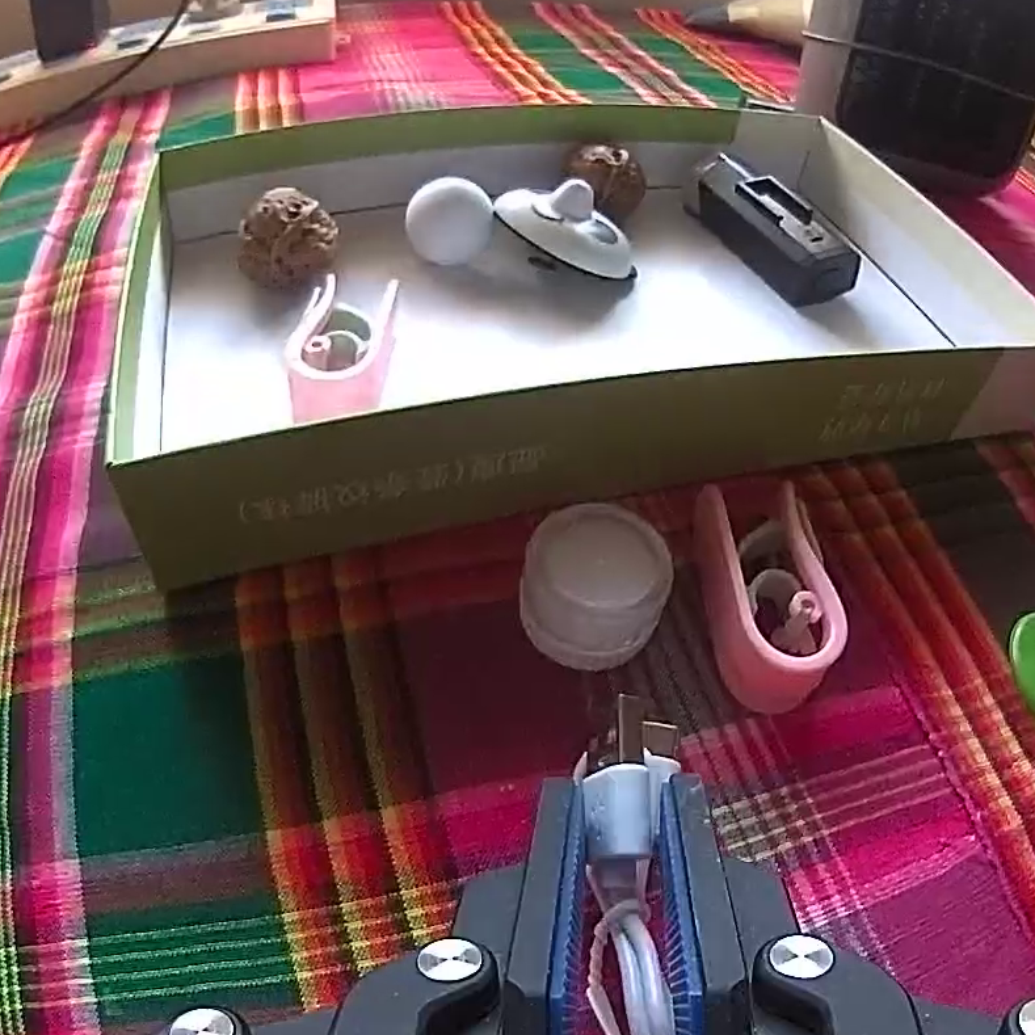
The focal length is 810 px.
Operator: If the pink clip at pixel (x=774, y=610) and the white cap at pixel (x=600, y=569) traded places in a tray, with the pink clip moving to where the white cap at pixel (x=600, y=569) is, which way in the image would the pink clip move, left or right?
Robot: Left.
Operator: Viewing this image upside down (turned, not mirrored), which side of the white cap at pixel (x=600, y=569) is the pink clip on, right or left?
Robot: Left.
